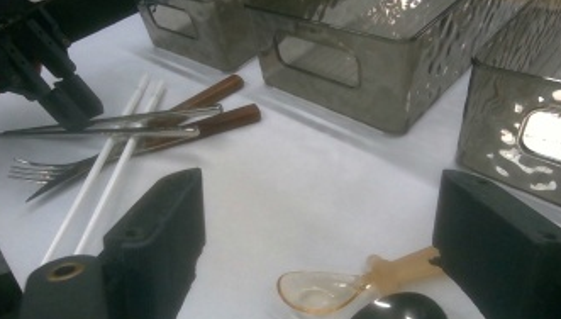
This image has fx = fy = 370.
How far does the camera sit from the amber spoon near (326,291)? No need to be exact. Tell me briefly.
Around 196 millimeters.
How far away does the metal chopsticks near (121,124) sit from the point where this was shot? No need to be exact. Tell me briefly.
Close to 318 millimeters.
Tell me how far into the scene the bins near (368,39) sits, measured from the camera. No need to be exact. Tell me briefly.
Roughly 233 millimeters.
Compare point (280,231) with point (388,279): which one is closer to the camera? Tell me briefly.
Point (388,279) is closer.
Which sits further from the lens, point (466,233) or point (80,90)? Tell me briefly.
point (80,90)
